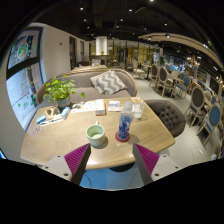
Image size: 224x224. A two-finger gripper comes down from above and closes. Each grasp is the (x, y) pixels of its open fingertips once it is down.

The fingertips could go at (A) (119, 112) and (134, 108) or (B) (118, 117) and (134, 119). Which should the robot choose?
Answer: A

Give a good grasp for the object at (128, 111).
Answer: [[119, 109], [135, 112]]

